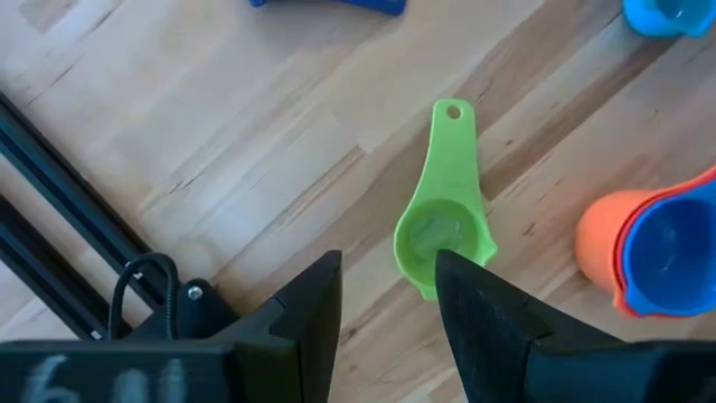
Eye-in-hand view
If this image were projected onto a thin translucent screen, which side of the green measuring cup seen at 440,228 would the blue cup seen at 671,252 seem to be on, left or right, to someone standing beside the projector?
right

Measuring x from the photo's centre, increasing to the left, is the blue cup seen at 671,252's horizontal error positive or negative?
negative

